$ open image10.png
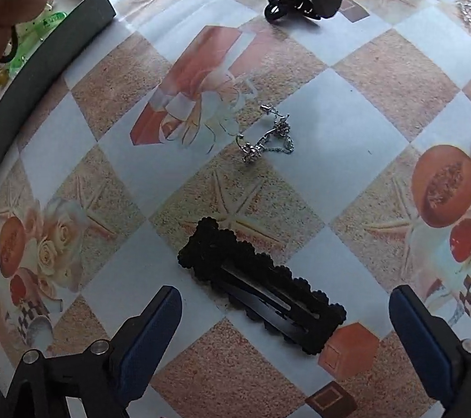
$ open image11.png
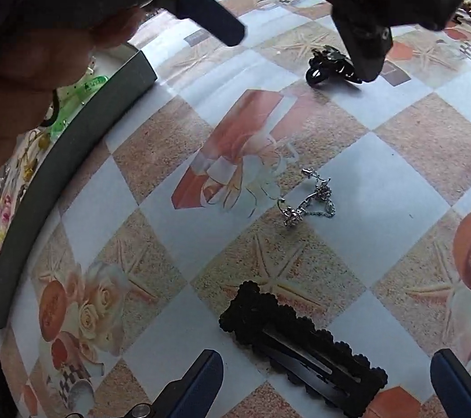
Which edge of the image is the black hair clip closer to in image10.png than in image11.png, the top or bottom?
top

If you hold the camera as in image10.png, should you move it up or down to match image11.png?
up

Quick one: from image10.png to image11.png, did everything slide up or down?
down

